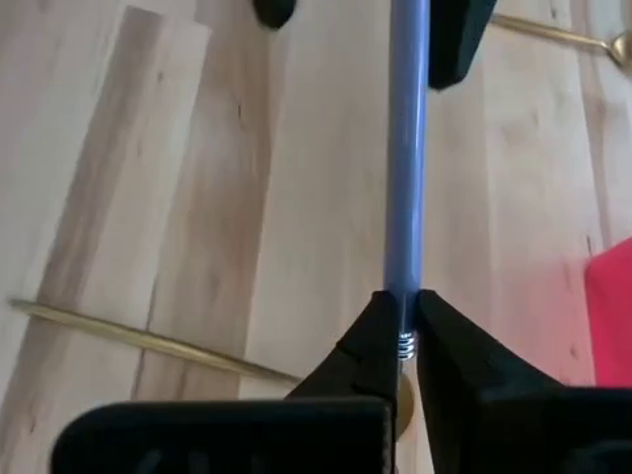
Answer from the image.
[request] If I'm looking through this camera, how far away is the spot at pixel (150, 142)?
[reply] approx. 22.4 cm
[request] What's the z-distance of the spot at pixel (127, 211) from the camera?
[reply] approx. 21.2 cm
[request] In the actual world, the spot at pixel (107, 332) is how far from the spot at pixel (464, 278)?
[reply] approx. 18.0 cm
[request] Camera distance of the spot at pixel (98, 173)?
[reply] approx. 21.4 cm
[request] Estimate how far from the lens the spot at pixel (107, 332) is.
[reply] approx. 19.4 cm
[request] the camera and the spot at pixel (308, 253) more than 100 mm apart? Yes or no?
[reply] yes
